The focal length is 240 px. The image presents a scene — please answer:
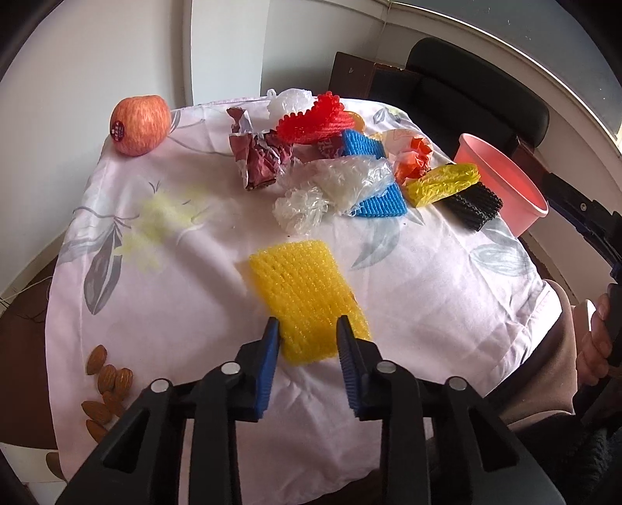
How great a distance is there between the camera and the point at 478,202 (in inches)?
9.28

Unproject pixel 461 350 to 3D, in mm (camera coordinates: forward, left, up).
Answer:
(143, -113, -65)

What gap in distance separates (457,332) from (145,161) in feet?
1.151

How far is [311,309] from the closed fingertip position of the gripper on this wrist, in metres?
0.010

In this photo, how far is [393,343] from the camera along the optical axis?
142 millimetres

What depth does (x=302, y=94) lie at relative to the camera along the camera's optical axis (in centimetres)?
23.0

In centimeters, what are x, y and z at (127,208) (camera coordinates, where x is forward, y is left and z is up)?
(17.0, 16.7, 5.1)

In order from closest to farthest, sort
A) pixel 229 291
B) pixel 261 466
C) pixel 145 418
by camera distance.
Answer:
1. pixel 145 418
2. pixel 261 466
3. pixel 229 291

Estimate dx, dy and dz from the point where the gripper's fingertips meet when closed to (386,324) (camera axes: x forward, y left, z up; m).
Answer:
(0.020, -0.051, -0.005)

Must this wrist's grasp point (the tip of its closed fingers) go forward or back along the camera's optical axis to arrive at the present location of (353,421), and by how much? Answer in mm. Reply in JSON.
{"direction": "back", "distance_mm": 18}

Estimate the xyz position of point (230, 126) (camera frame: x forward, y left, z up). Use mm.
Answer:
(267, 105, 182)

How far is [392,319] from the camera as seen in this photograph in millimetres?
153

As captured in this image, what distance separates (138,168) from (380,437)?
327 millimetres

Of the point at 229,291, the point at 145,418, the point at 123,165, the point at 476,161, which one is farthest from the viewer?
the point at 476,161

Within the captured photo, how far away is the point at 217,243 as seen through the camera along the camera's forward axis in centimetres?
16.5

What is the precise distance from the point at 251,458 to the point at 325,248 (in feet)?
0.456

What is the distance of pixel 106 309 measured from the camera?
0.119m

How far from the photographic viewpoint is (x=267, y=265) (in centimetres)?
14.1

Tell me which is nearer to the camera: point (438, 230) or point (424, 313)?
point (424, 313)

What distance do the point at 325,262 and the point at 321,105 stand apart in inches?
4.59

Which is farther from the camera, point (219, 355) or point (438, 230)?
point (438, 230)

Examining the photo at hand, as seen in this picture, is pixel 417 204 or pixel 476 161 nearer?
pixel 417 204

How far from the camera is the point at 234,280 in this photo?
0.496 feet

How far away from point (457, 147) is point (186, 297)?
1.012 m

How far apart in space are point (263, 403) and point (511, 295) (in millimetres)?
251

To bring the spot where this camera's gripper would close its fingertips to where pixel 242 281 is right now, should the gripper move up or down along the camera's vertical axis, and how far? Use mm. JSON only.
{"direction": "up", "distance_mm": 24}

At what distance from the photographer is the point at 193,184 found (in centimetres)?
19.7
